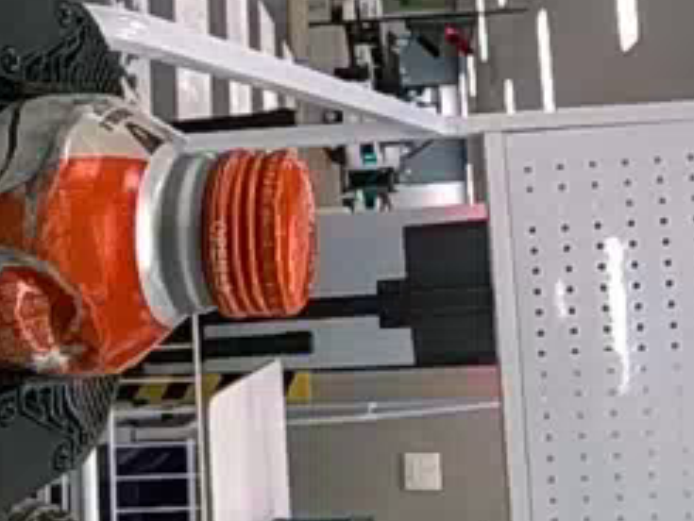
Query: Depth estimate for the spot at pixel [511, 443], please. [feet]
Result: about 1.6 ft
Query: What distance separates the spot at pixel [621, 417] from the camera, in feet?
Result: about 1.5 ft
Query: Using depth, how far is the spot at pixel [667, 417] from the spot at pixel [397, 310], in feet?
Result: about 3.0 ft
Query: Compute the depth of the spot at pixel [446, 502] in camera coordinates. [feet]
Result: about 6.7 ft
